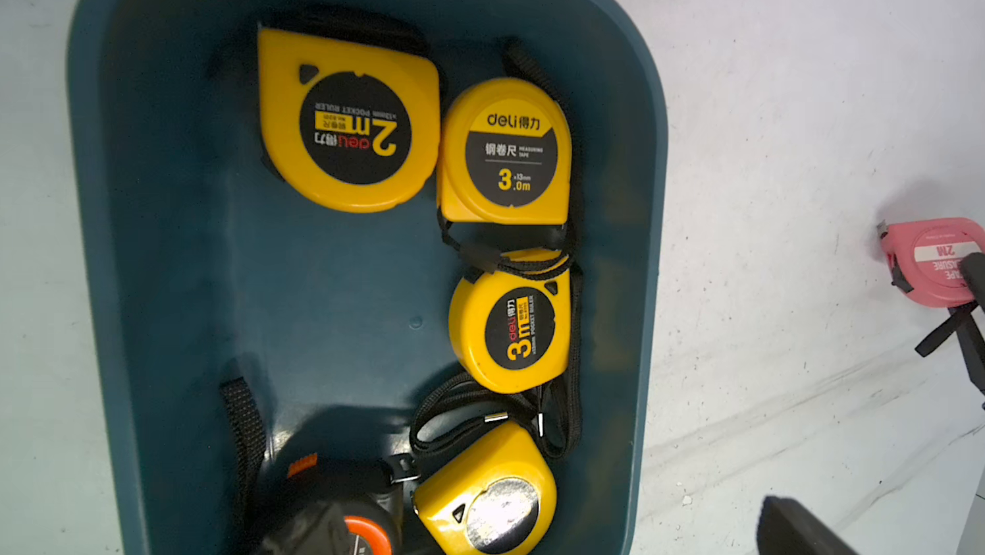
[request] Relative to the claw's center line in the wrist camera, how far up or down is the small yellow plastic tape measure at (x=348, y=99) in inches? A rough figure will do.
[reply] 3 inches up in the wrist view.
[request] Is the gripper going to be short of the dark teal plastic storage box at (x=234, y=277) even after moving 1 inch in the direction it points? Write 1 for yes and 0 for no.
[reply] 1
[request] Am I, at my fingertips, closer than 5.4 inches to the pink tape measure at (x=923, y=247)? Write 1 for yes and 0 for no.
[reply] 0
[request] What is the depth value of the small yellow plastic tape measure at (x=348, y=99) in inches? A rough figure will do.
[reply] I'd say 6 inches.
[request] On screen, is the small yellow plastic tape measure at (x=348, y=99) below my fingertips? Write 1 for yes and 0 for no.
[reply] 0.
